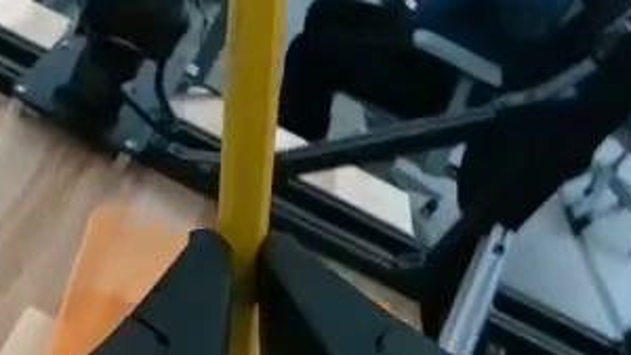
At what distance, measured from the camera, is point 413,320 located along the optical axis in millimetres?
642

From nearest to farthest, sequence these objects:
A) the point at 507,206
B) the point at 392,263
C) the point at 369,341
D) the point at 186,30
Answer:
1. the point at 369,341
2. the point at 186,30
3. the point at 507,206
4. the point at 392,263

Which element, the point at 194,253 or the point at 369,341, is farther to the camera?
the point at 194,253

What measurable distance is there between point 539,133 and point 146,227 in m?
0.32

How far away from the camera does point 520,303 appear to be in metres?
0.72

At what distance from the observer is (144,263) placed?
46.9cm

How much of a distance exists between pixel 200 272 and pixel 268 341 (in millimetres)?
13

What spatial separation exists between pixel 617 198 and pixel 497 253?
10.853 feet

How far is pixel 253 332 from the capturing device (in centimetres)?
9.9

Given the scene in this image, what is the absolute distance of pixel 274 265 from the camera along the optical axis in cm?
9.3

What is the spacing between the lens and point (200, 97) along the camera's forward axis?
2.382 feet

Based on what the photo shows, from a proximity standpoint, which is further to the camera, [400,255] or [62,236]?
[400,255]

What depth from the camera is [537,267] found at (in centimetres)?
284.8

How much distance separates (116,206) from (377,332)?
506 mm

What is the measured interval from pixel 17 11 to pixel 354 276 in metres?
0.44

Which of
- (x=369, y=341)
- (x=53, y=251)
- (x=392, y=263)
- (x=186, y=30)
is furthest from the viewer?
(x=392, y=263)

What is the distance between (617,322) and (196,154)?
259.7 centimetres

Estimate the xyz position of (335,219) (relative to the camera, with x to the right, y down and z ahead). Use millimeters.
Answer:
(17, 41, 684)

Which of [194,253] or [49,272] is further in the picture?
[49,272]

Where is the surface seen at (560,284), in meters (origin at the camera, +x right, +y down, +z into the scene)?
(0.918, 0.407, 2.830)

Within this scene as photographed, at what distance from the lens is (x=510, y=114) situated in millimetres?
571

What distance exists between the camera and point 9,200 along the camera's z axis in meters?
0.49

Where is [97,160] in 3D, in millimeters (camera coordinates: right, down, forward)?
(-191, -14, 579)
